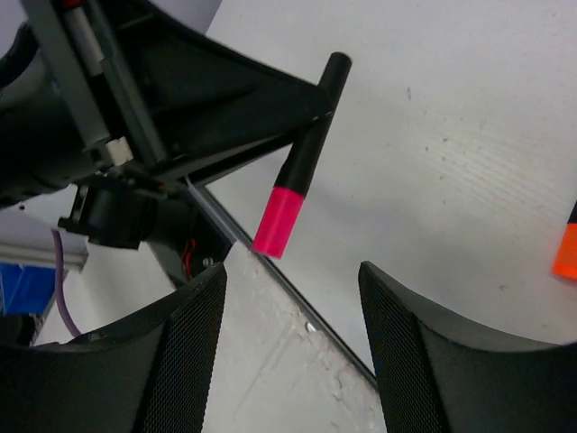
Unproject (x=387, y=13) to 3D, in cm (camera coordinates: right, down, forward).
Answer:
(9.2, -20.9, 35.4)

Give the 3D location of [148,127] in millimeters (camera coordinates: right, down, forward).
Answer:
(-56, -36, 134)

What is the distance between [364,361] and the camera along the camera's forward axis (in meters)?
0.291

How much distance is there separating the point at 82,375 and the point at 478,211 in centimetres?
26.7

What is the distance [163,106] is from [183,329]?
0.088m

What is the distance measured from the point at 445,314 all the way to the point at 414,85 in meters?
0.275

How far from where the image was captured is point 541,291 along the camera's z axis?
8.81 inches

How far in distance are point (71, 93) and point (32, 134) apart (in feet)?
0.089

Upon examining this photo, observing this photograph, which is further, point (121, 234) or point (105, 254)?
point (105, 254)

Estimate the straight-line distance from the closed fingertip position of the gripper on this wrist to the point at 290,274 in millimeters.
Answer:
215

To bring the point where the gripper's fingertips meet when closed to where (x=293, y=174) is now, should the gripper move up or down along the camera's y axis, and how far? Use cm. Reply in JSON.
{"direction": "up", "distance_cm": 4.0}

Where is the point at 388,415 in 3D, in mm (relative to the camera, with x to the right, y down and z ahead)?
(29, 61, 112)

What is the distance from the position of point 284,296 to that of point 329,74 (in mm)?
237

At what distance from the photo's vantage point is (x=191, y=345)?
0.105 meters

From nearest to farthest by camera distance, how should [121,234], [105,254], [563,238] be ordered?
[563,238] → [121,234] → [105,254]

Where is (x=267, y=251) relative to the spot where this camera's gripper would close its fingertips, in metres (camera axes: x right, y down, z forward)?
(-0.012, -0.004, 0.017)

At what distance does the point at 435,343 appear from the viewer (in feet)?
0.244

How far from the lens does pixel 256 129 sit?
0.155 meters

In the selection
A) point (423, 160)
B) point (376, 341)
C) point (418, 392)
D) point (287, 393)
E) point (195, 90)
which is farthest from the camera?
point (287, 393)

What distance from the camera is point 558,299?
0.217 m

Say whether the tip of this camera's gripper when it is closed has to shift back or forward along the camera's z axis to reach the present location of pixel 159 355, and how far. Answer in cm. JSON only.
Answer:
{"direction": "back", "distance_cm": 6.9}

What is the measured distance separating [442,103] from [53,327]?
0.829 metres

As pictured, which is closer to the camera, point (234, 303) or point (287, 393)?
point (287, 393)

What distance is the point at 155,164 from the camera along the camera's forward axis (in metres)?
0.135

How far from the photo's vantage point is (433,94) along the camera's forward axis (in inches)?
11.90

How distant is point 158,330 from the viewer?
8.2 cm
